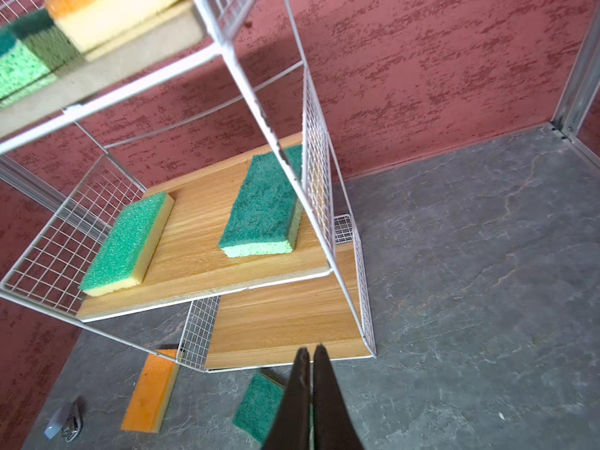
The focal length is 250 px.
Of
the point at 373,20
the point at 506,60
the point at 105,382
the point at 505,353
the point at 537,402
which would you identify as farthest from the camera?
the point at 105,382

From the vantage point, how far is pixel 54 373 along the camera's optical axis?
632 millimetres

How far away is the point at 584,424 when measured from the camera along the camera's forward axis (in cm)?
26.8

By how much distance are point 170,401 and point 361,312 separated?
0.371m

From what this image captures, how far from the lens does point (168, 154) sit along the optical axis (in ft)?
1.939

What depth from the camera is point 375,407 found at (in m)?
0.344

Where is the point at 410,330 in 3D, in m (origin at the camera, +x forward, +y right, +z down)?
(0.379, 0.166, 0.148)

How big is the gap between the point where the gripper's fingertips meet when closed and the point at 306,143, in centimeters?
14.6

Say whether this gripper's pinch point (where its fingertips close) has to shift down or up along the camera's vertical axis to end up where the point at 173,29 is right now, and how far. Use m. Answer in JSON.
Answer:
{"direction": "up", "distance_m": 0.112}

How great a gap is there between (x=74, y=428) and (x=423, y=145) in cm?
87.3

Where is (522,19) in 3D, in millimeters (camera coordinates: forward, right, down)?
(389, 359, -310)

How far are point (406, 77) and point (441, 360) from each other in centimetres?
44.1

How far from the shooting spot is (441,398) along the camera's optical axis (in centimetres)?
32.4

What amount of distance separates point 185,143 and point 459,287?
593mm

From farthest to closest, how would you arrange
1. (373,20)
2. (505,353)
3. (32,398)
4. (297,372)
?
1. (32,398)
2. (373,20)
3. (505,353)
4. (297,372)

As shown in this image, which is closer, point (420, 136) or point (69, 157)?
point (420, 136)

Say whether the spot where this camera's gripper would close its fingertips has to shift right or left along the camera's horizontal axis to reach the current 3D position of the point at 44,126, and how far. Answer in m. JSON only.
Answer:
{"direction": "left", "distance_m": 0.114}

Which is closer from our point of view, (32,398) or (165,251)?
(165,251)

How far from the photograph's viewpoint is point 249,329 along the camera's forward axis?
465 millimetres

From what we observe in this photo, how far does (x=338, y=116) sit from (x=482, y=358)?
44.4 cm

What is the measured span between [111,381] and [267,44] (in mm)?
673

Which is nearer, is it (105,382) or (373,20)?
(373,20)

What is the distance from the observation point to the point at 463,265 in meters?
0.402

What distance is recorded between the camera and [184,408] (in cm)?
44.2

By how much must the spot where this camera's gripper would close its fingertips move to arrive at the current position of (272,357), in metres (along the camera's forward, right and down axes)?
(0.324, -0.046, 0.153)

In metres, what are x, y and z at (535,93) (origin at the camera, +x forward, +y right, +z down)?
(0.474, 0.460, -0.241)

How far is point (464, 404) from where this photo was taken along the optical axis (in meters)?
0.312
